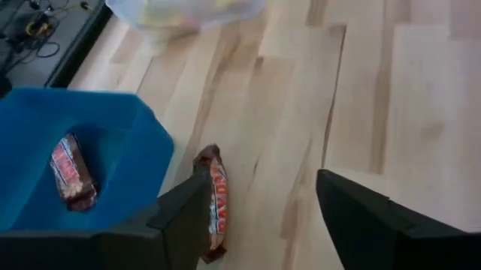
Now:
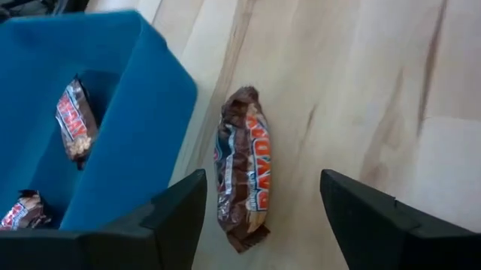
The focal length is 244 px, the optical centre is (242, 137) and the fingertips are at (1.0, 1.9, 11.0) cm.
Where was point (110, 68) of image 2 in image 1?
[98, 125]
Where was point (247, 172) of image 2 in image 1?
[210, 206]
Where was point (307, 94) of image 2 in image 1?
[253, 150]
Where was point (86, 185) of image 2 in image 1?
[97, 218]
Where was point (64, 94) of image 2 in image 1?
[58, 145]
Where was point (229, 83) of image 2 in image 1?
[198, 141]
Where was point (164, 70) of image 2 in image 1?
[152, 135]
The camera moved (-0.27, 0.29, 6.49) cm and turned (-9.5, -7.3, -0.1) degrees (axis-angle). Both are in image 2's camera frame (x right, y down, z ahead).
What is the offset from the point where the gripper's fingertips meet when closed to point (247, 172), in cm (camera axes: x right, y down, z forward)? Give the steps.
In image 1: (210, 206)
Lens distortion: small
Without the rotation = (210, 206) rotated by (9.5, 7.3, 0.1) degrees = (242, 163)
Shift in y = 163 - 172 = -9 px, too small to triangulate
Estimated depth: about 12.6 cm
Right of the camera = (x - centre x) * depth / focal length = (247 - 242) * 12.6 / 244 = 0.3 cm
Down from the camera = (y - centre y) * depth / focal length = (172 - 137) * 12.6 / 244 = 1.8 cm
From the fingertips = (right, down, depth) - fingertips = (0.3, 1.8, 12.6) - (1.0, 1.9, 11.0) = (-0.7, -0.1, 1.6) cm
Between the fingers? no
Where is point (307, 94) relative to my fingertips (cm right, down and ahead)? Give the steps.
In image 1: (253, 150)
Lens distortion: small
Without the rotation = (253, 150) rotated by (9.5, 7.3, 0.1) degrees = (285, 109)
Shift in x = 285 - 307 = -22 px
Pixels from centre = 285 - 242 = 43 px
Depth = (focal length * move right - pixels from centre * move ahead) / shift = (244 * (-0.27) - 43 * 6.49) / (-22) = (-65.88 - 279.07) / (-22) = -344.95 / (-22) = 15.7 cm
Right of the camera = (x - centre x) * depth / focal length = (307 - 242) * 15.7 / 244 = 4.2 cm
Down from the camera = (y - centre y) * depth / focal length = (94 - 137) * 15.7 / 244 = -2.8 cm
From the fingertips = (right, down, depth) - fingertips = (4.2, -2.8, 15.7) - (1.0, 1.9, 11.0) = (3.2, -4.7, 4.7) cm
Between the fingers? no
